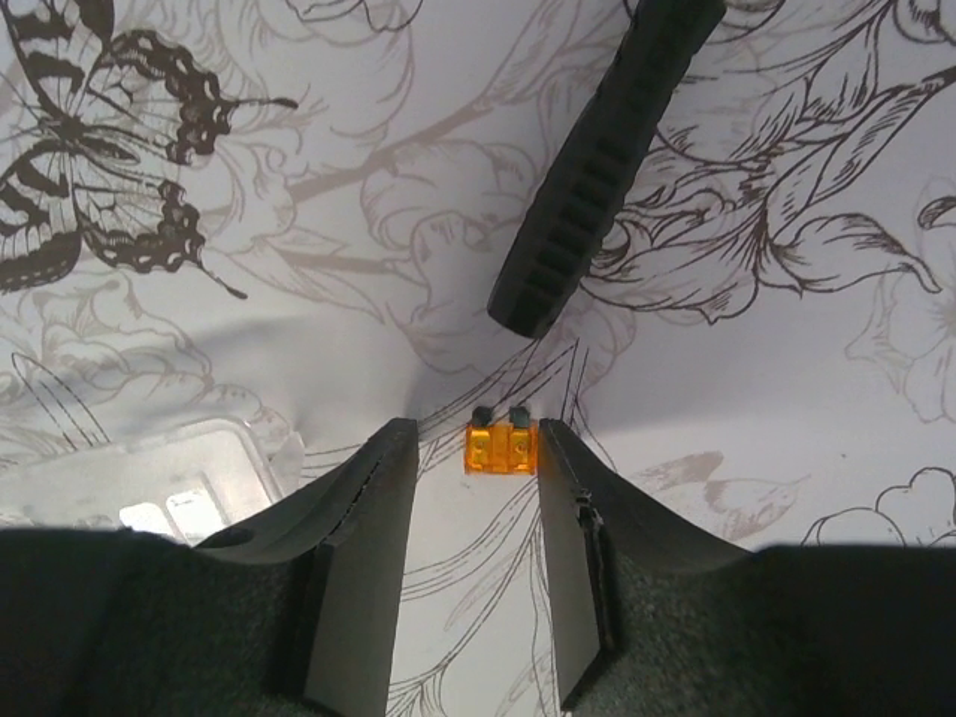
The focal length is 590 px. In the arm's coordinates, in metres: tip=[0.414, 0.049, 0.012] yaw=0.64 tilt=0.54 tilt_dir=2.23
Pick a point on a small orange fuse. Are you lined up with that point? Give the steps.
Small orange fuse: pixel (502, 448)
Going straight down, the gripper lands at: (460, 431)
Offset right in the image ≈ 0.011 m
Offset up in the image ≈ -0.003 m
Image right, in the arm's axes = (cos(yaw), sin(yaw)) = (cos(0.64), sin(0.64)) = (0.802, 0.597)
Image up, in the arm's axes = (-sin(yaw), cos(yaw)) = (-0.597, 0.802)
Move = offset right × image right + offset up × image up = 0.011 × (0.802, 0.597) + (-0.003) × (-0.597, 0.802) = (0.011, 0.004) m
Target = tip + move = (0.414, 0.049) + (0.011, 0.004) = (0.425, 0.053) m
Distance to move = √(0.011² + 0.004²) = 0.012 m
Lined up (within 0.02 m)? 0.012 < 0.02, so yes
